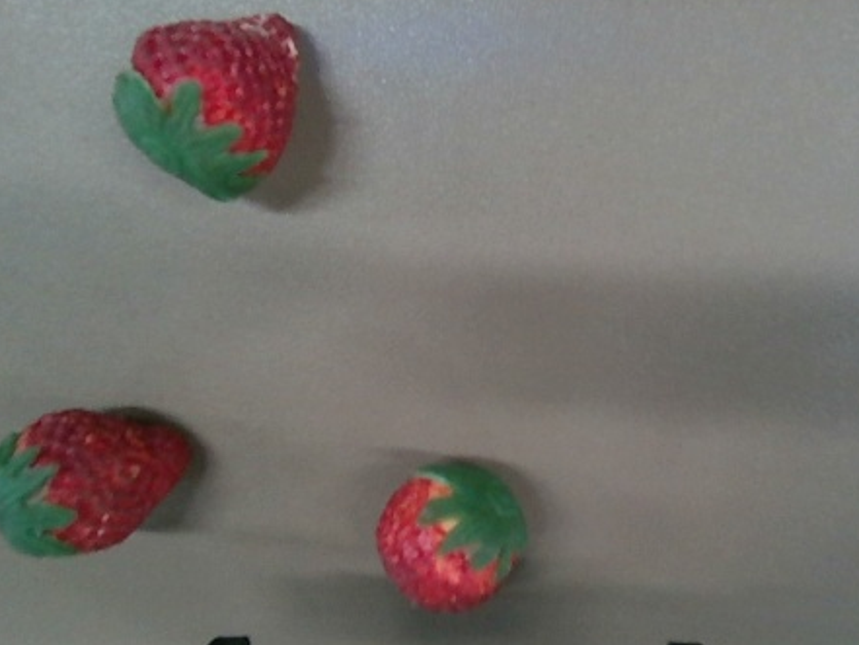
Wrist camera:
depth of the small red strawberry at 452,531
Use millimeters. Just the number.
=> 159
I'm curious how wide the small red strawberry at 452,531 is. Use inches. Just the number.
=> 1.2
